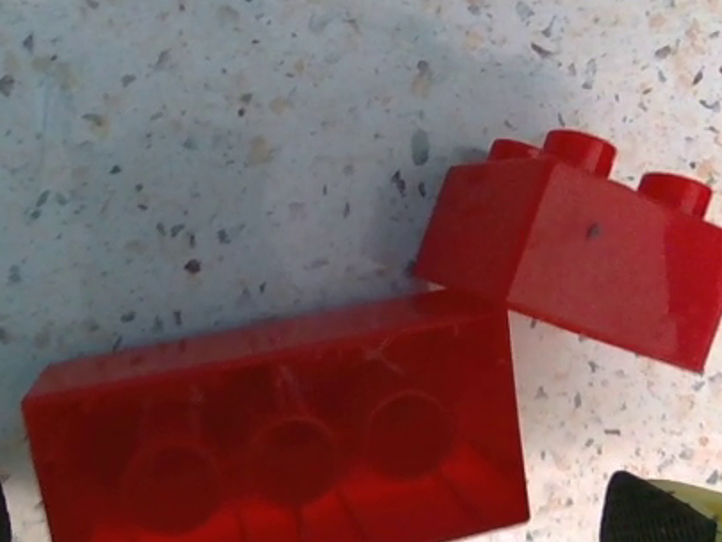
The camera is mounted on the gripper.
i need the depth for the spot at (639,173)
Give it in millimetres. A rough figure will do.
125 mm.
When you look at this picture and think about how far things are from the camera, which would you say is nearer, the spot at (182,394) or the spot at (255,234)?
The spot at (182,394).
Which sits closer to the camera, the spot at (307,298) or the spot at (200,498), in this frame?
The spot at (200,498).
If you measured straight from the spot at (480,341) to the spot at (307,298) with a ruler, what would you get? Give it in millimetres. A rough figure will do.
30 mm.
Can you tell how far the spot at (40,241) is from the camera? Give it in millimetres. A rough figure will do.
100 mm.
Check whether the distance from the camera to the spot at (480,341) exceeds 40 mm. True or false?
True.
